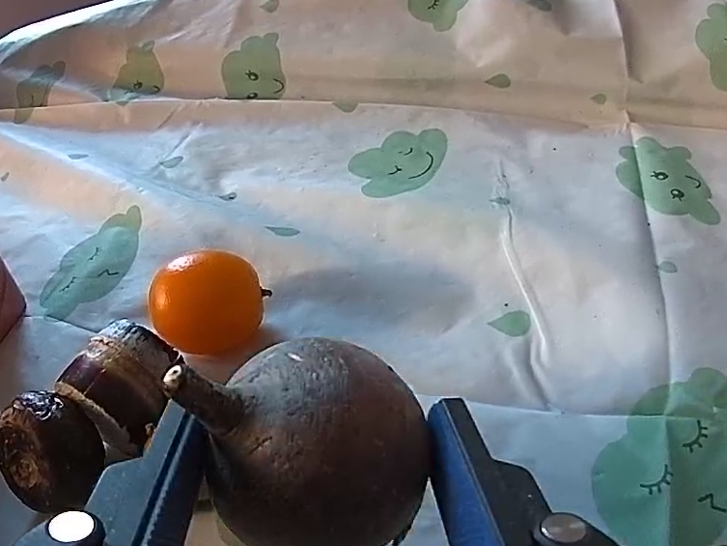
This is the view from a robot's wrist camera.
Does a 0.075 meters opening suffice to grasp the round orange at (x=206, y=296) across its width?
a: No
b: Yes
b: Yes
How far back from the lens is the round orange at (x=206, y=296)?
a: 0.188 meters
b: 0.126 meters
c: 0.281 meters
a: 0.188 meters
